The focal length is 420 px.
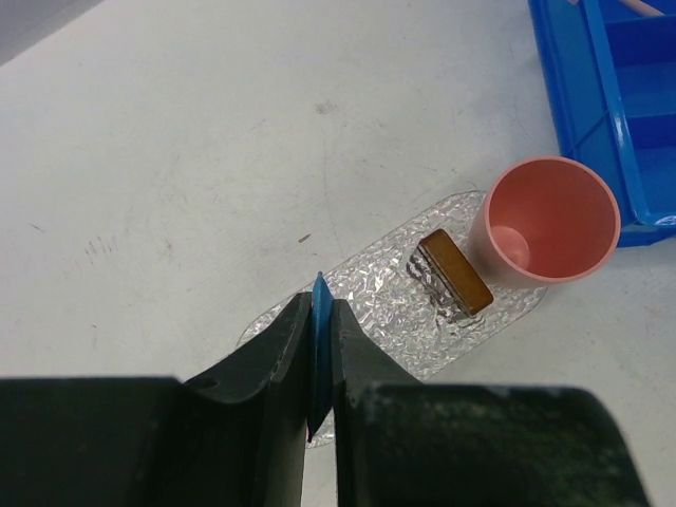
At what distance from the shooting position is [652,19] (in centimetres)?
32.6

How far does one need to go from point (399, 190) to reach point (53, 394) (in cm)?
35.6

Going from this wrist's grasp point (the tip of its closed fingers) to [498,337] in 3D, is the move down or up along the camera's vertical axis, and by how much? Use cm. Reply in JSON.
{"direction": "down", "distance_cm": 4.7}

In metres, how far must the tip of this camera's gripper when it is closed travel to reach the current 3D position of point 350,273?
0.209

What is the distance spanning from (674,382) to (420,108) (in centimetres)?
30.8

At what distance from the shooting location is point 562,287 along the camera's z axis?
0.342 m

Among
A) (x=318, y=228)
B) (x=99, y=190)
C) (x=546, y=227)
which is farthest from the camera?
(x=99, y=190)

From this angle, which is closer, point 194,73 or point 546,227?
point 546,227

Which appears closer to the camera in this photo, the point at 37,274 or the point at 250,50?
the point at 37,274

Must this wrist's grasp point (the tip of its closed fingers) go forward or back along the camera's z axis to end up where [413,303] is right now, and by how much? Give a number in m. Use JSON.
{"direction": "forward", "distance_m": 0.195}

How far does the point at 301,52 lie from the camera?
413 millimetres

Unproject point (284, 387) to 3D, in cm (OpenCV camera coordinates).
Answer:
(-0.9, 2.2, 7.1)

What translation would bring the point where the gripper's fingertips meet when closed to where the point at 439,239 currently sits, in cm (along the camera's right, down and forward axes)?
(7.4, -3.0, 12.5)

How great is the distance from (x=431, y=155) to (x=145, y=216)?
27.1cm

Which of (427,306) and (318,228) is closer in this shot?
(427,306)

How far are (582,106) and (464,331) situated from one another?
0.664 feet

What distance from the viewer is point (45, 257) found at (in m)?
0.385

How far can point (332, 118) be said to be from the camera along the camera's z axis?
0.394 metres

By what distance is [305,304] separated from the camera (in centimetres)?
13.1

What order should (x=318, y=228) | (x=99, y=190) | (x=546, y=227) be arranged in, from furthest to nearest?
(x=99, y=190) → (x=318, y=228) → (x=546, y=227)

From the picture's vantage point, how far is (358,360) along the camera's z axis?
0.286 feet

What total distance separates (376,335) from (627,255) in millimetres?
221

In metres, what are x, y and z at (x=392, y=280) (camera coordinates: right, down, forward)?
(0.048, 0.019, 0.352)

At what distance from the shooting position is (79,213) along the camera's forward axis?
0.392 meters

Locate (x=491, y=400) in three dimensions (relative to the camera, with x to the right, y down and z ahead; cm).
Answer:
(1.2, 1.1, 3.2)

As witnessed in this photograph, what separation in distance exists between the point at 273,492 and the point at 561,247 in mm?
290

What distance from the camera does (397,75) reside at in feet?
1.308
